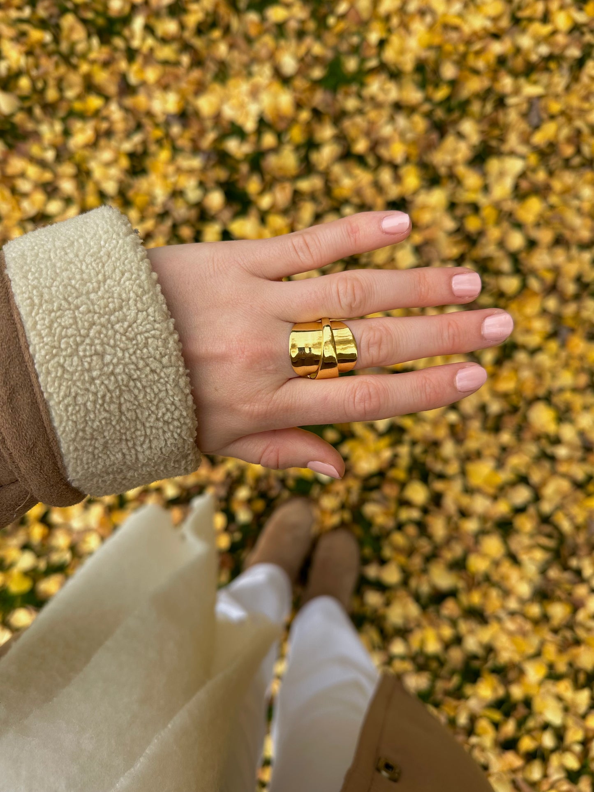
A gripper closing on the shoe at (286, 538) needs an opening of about 9.0 centimeters.
